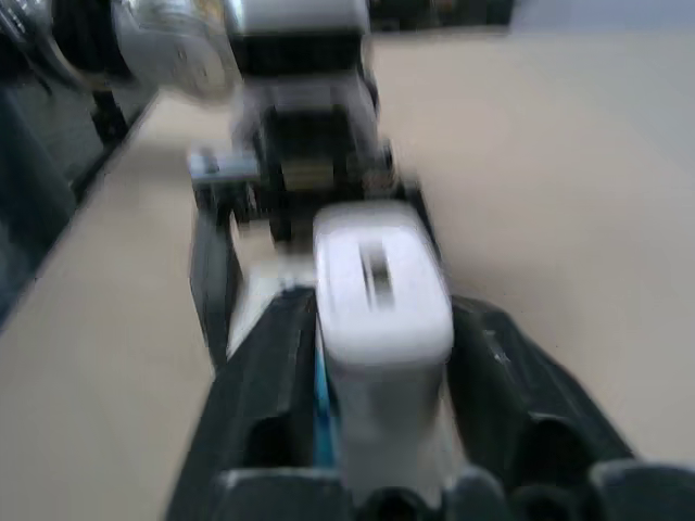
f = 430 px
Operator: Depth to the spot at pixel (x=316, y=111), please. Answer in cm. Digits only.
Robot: 16.5
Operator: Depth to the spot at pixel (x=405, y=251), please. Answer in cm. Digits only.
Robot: 8.5
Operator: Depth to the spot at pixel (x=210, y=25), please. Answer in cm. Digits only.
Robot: 20.6
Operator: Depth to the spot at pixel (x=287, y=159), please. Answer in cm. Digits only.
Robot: 15.1
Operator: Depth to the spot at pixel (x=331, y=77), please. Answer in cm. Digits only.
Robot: 15.2
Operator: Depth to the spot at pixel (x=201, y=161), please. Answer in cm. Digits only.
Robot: 15.9
